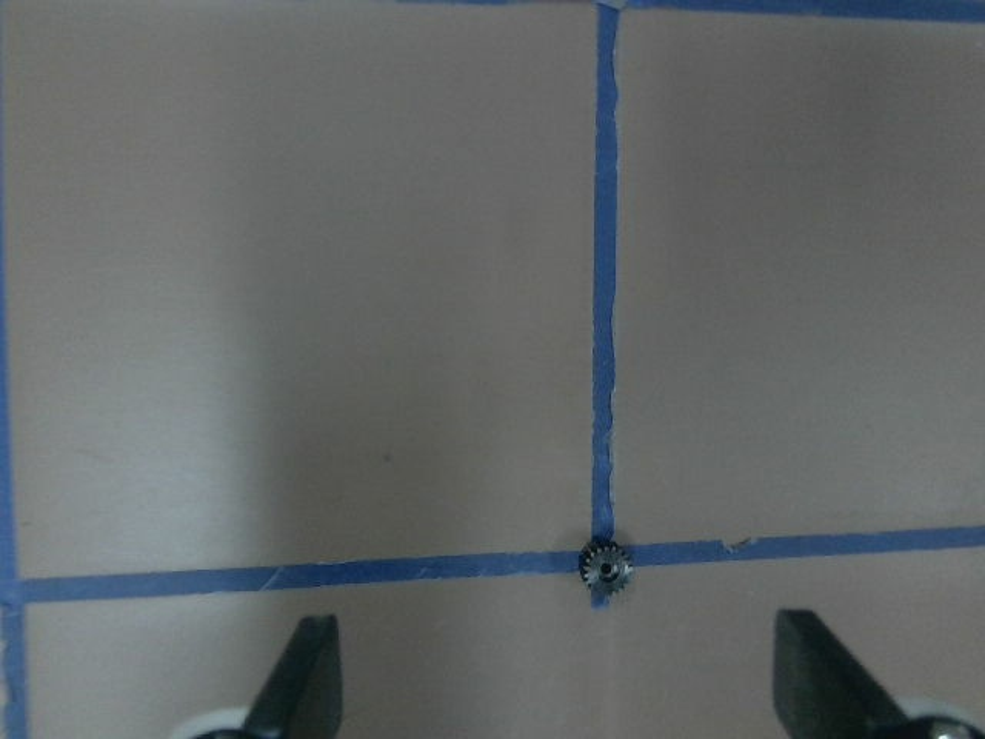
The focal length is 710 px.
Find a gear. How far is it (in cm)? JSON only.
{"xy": [604, 561], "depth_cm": 31.1}
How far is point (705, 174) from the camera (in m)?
0.307
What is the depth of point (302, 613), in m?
0.300
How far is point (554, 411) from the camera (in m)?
0.306
